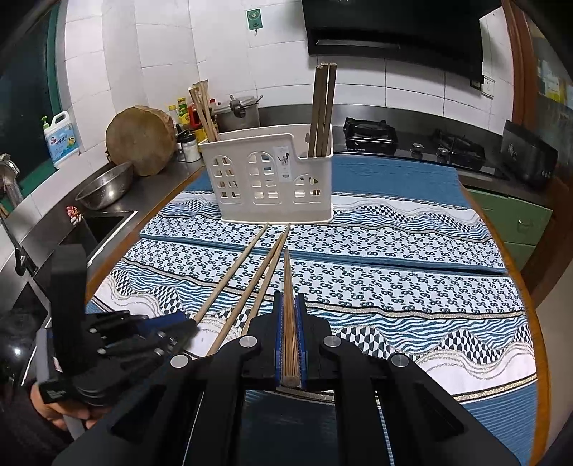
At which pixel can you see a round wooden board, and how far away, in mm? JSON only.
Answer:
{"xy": [143, 143], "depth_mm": 642}

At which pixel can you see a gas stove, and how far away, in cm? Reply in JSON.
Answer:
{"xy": [372, 132], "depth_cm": 71.9}

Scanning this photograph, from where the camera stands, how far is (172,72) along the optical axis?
71.0cm

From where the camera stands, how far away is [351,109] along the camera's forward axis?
2.942 ft

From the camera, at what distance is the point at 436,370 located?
0.502 feet

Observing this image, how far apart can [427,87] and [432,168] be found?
0.739 meters

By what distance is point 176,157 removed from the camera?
2.644ft

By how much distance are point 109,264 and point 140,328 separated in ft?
0.886

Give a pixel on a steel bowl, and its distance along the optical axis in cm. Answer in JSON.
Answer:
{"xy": [104, 186], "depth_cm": 53.9}

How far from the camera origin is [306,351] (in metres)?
0.078

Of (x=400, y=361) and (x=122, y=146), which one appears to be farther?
(x=122, y=146)

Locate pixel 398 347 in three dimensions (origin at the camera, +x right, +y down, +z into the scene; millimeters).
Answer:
(113, 104, 183)

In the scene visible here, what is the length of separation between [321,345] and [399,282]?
205 millimetres

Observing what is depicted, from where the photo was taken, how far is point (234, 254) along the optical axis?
314mm

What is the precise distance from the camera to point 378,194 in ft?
1.281

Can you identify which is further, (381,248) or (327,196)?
(327,196)

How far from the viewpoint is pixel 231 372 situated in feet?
0.203

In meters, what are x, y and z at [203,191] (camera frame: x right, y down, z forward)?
(-0.194, -0.123, 0.484)

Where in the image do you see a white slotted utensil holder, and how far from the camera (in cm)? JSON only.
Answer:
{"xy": [271, 179], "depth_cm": 30.0}

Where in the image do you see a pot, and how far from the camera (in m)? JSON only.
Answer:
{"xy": [240, 114], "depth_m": 0.754}

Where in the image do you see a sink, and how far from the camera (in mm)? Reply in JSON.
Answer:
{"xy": [104, 225], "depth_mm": 490}

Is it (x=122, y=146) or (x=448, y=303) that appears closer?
(x=448, y=303)

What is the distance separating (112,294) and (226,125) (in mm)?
870
